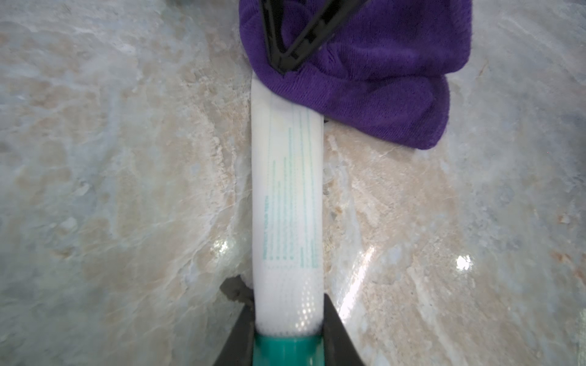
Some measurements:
### Estimate how far from the lens the surface at (458, 77) is.
0.174 metres.

### depth from camera for the cap
0.071 metres.

### What margin of depth does the surface at (513, 143) have over the surface at (157, 259)?
0.067 metres.

### how far away is the cloth at (380, 79) from the surface at (132, 291)
0.168 metres.

